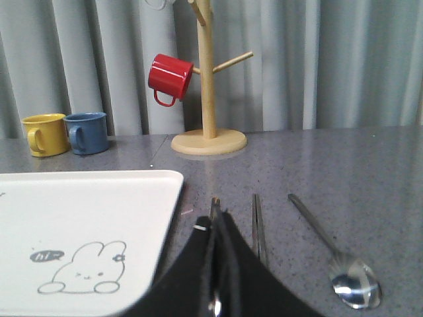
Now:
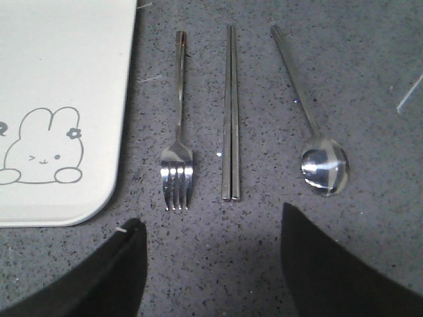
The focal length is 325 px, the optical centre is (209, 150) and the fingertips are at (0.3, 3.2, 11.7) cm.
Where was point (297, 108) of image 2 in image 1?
[319, 243]
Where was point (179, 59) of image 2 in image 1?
[214, 213]
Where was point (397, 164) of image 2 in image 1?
out of view
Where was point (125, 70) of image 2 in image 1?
[169, 219]
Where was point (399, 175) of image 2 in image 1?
out of view
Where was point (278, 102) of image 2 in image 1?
[301, 238]
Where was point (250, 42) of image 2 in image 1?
[271, 203]
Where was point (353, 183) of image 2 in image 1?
[389, 299]
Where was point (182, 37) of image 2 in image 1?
[217, 201]
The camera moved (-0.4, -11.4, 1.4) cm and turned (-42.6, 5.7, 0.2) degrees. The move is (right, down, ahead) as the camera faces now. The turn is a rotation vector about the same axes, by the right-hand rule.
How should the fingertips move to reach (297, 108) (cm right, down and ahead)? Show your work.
Same point in image 1: (319, 243)
Lens distortion: small
Corrected for the turn = (319, 243) rotated by (42.6, -5.7, -0.2) degrees = (289, -13)
Disparity in y = -13 - 108 = -121 px
Pixels from centre = -13 - 150 = -163 px
Depth = (focal length · move down - pixels from centre · move ahead) / disparity = (325 · (-11.4) - (-163) · 1.4) / (-121) = (-3705 - (-228.2)) / (-121) = -3476.8 / (-121) = 28.7 cm
Right of the camera = (x - centre x) · depth / focal length = (297 - 209) · 28.7 / 325 = 7.8 cm
Down from the camera = (y - centre y) · depth / focal length = (108 - 150) · 28.7 / 325 = -3.7 cm
From the fingertips = (right, down, depth) - fingertips = (7.8, -3.7, 28.7) - (0.3, 3.2, 11.7) = (7.5, -6.9, 17.0) cm
Between the fingers? no
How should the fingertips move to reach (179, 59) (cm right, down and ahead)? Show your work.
Same point in image 1: (214, 213)
Lens distortion: small
Corrected for the turn = (214, 213) rotated by (42.6, -5.7, -0.2) degrees = (178, -51)
Disparity in y = -51 - 59 = -110 px
Pixels from centre = -51 - 150 = -201 px
Depth = (focal length · move down - pixels from centre · move ahead) / disparity = (325 · (-11.4) - (-201) · 1.4) / (-110) = (-3705 - (-281.4)) / (-110) = -3423.6 / (-110) = 31.1 cm
Right of the camera = (x - centre x) · depth / focal length = (179 - 209) · 31.1 / 325 = -2.9 cm
Down from the camera = (y - centre y) · depth / focal length = (59 - 150) · 31.1 / 325 = -8.7 cm
From the fingertips = (right, down, depth) - fingertips = (-2.9, -8.7, 31.1) - (0.3, 3.2, 11.7) = (-3.2, -11.9, 19.4) cm
Between the fingers? no
